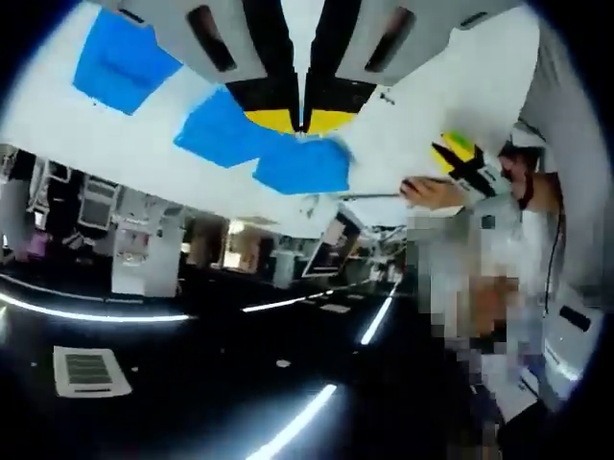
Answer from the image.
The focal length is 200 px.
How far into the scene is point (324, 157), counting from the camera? 1.0 feet
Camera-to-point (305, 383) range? 7.2 feet
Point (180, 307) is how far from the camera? 12.3 feet
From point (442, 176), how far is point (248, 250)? 14.5 feet
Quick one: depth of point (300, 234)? 5.0 feet
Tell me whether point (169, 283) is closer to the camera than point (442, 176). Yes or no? no
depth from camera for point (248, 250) 14.6 feet
